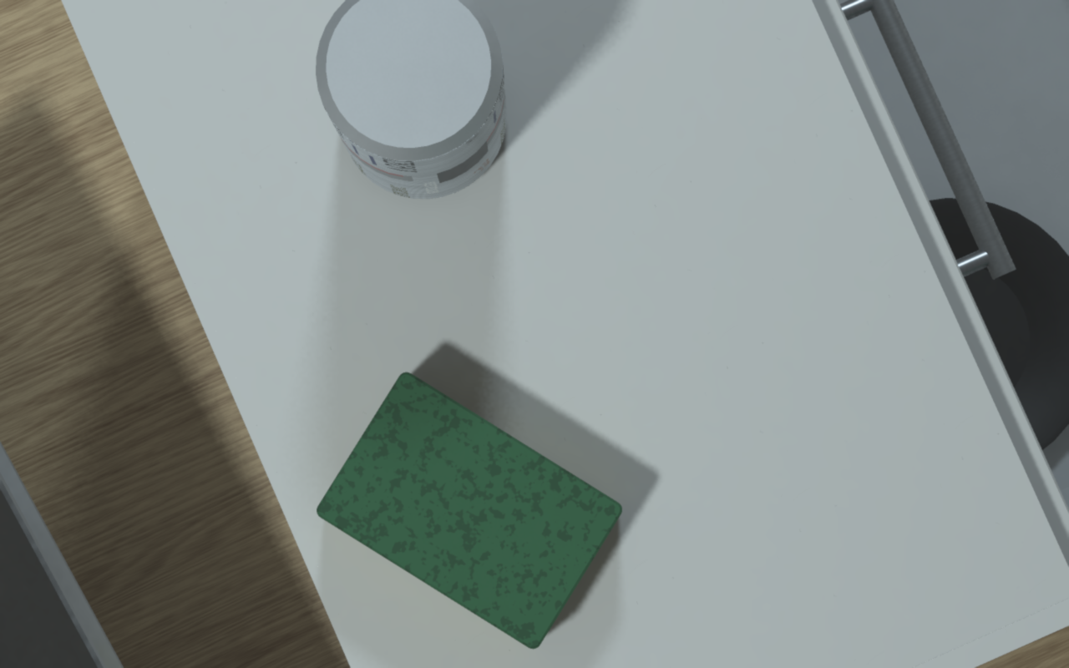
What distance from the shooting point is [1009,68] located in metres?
1.325

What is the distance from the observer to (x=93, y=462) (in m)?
1.325

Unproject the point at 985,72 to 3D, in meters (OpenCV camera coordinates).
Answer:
(0.236, -0.137, 1.325)

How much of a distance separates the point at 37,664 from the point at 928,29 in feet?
1.829

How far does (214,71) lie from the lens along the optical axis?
3.320ft

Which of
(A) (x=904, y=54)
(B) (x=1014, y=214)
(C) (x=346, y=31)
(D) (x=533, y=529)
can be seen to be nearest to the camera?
(C) (x=346, y=31)

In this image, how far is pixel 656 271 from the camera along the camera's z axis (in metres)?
1.007

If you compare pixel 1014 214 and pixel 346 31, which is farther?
pixel 1014 214

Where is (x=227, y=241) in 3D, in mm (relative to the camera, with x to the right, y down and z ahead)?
(-122, -37, 1007)

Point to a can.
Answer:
[414, 92]

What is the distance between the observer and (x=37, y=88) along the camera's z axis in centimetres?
133.8

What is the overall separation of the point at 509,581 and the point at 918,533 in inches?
6.55

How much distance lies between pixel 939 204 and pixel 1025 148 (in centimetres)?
6.0

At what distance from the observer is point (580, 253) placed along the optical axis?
1007 mm

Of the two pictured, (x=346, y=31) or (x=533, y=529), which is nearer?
(x=346, y=31)

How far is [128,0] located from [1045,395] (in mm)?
540

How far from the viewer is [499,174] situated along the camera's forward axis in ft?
3.311

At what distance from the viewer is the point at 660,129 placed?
1.010m
